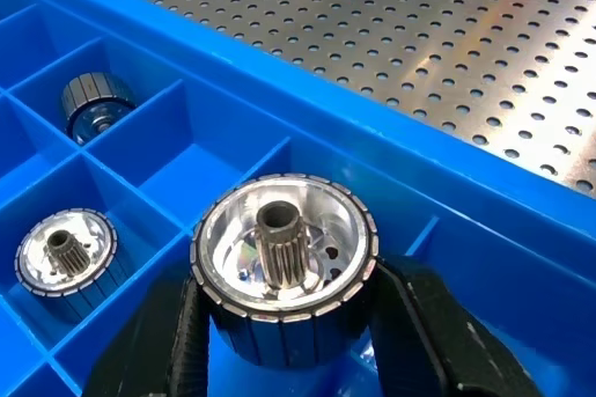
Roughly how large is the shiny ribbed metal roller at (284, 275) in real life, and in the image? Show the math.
Real size ≈ 4.4 cm
Edge pixels: (284, 175), (284, 366)
Apparent size = 366 - 175 = 191 px
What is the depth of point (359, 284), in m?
0.089
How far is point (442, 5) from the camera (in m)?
0.303
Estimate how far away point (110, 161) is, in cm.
18.0
